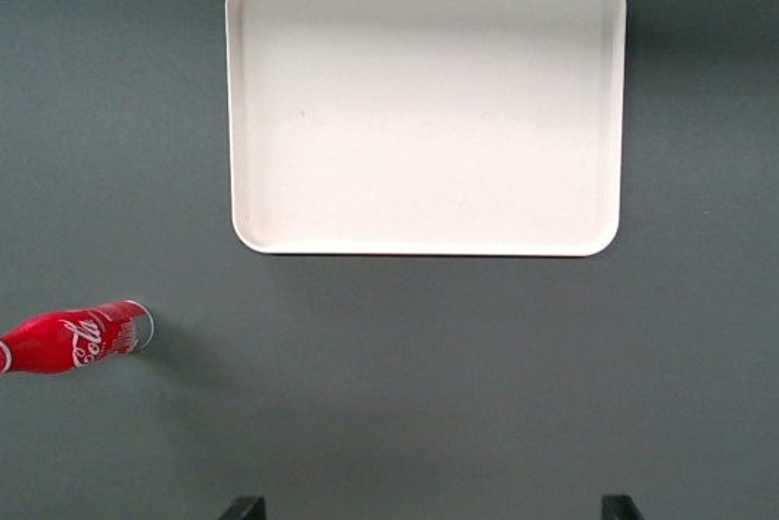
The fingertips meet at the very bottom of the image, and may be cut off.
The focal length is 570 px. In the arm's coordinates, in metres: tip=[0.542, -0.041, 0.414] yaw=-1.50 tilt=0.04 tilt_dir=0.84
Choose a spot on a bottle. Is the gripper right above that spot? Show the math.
Bottle: pixel (55, 342)
Going straight down, the gripper lands at: (467, 322)
Gap right in the image ≈ -0.300 m
Gap up in the image ≈ 0.009 m (as if seen from straight overhead; perspective puts the point's pixel below the landing spot)
Image right, in the arm's axes = (cos(yaw), sin(yaw)) = (cos(-1.50), sin(-1.50)) = (0.071, -0.997)
Image up, in the arm's axes = (-sin(yaw), cos(yaw)) = (0.997, 0.071)
Move = gap right · image right + gap up · image up = -0.300 · (0.071, -0.997) + 0.009 · (0.997, 0.071) = (-0.012, 0.300) m
New position = tip + move = (0.542, -0.041) + (-0.012, 0.300) = (0.530, 0.259) m
Length of the move = √((-0.012)² + 0.300²) = 0.300 m
Lined up (within 0.02 m)? 0.300 ≥ 0.02, so no
